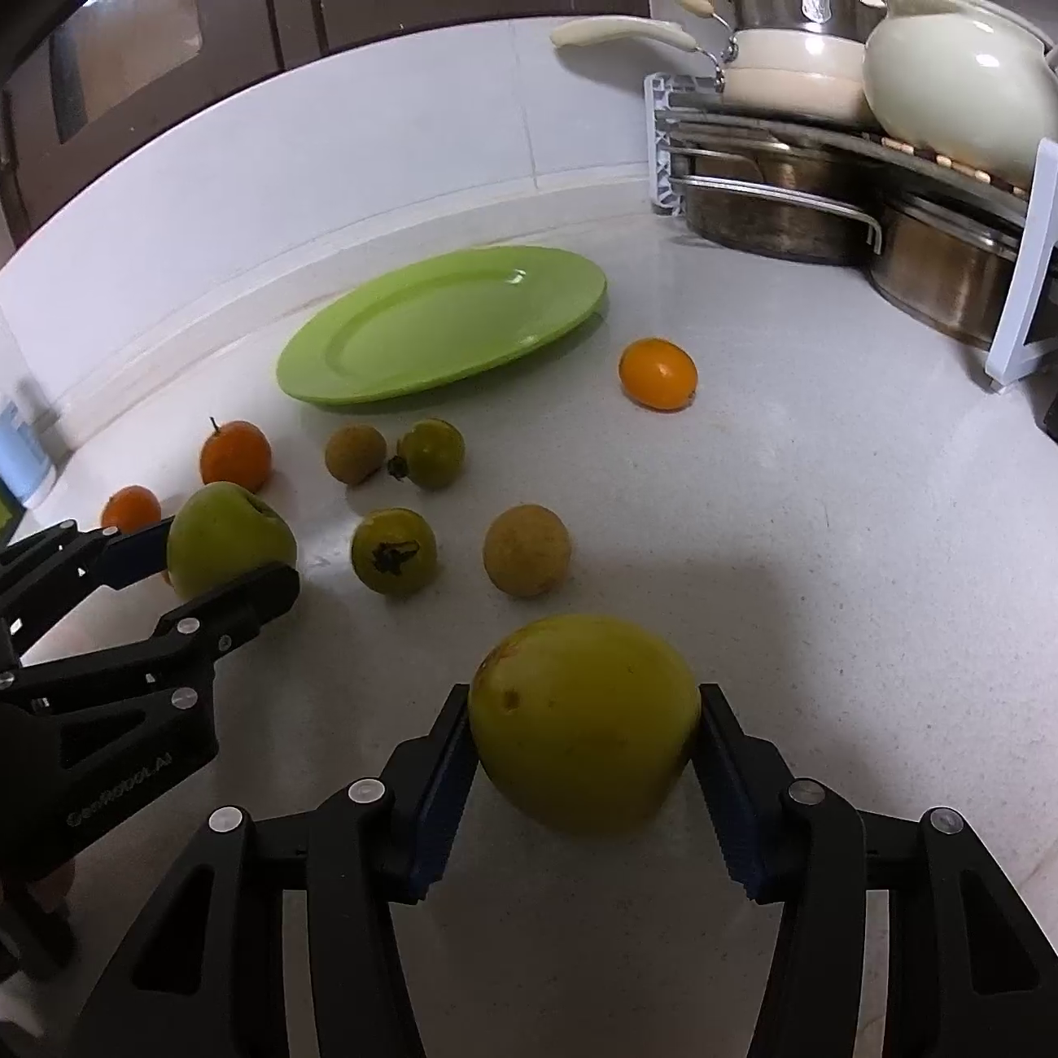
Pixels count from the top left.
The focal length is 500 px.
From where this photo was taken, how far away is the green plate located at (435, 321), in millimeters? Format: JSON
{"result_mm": 295}
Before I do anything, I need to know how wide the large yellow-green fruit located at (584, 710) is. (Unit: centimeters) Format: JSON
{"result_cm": 4.4}
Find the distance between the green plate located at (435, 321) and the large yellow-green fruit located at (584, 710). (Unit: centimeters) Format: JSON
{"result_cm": 29.7}
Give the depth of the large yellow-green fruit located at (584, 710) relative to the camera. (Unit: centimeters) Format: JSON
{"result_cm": 8.4}
